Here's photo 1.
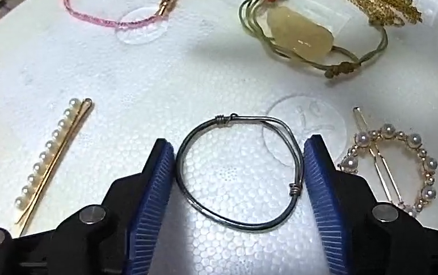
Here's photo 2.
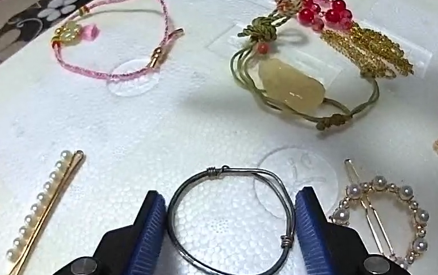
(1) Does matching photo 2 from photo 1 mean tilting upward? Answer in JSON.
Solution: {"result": "yes"}
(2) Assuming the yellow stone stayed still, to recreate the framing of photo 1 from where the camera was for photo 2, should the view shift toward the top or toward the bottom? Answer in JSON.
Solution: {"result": "toward the bottom"}
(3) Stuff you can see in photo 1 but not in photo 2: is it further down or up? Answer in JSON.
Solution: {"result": "down"}
